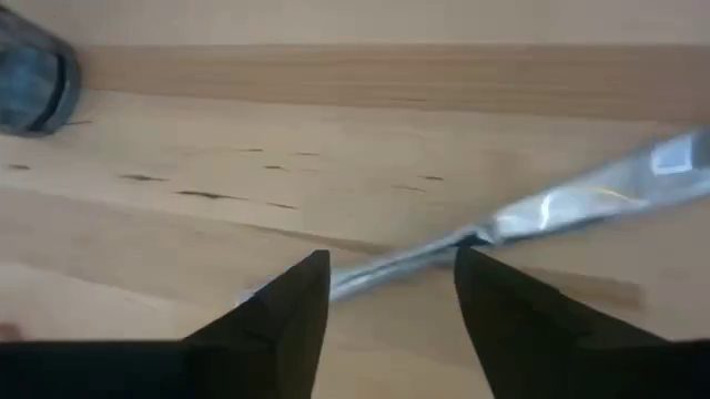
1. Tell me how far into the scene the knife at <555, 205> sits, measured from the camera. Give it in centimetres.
It's about 13.4 cm away.
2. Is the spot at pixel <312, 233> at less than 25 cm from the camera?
yes
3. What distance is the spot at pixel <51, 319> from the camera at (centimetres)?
It's about 20.0 cm away.
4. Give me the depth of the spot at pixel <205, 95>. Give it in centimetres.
It's 18.2 cm away.
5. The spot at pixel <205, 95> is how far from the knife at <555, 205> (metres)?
About 0.167 m.
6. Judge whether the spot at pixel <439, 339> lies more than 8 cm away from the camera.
yes
